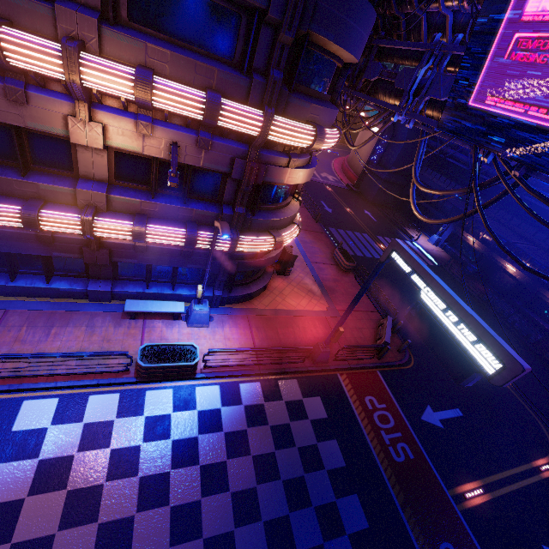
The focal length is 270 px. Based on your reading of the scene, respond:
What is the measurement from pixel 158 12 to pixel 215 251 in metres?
7.95

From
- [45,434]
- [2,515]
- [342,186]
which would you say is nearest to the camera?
[2,515]

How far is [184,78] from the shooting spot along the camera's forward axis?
26.7 feet

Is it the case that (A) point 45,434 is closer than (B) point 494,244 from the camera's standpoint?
Yes

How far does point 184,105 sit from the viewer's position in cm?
790

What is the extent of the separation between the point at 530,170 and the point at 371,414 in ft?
36.0

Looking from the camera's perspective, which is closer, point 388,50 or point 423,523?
point 423,523

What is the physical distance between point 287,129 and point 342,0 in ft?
12.2

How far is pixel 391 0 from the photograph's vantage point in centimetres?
1198

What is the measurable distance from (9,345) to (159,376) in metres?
5.38

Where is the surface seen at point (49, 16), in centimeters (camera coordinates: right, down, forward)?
(-552, -632, 673)

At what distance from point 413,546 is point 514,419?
10.7 meters

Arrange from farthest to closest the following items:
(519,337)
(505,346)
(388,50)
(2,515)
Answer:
(519,337) > (388,50) > (2,515) > (505,346)

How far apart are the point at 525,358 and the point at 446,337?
1937cm

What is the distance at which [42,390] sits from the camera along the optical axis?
30.8ft

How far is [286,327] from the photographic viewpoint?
49.3ft

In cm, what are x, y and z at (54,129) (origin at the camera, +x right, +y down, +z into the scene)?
(-654, -432, 816)

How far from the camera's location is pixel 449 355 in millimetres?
7746

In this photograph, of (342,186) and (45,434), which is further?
(342,186)

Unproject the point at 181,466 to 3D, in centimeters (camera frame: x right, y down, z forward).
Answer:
(-304, 627, 898)

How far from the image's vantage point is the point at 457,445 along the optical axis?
12.9 m

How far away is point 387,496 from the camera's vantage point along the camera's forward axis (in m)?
10.2

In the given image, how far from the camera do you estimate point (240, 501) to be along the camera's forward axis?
8.76 meters
